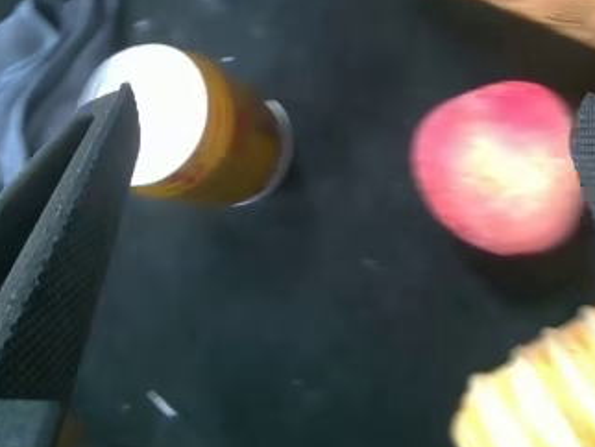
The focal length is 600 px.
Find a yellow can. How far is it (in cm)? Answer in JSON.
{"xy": [217, 133], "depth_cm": 24.5}
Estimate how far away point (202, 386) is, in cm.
31.1
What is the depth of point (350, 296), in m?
0.29
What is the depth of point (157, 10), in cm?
36.3
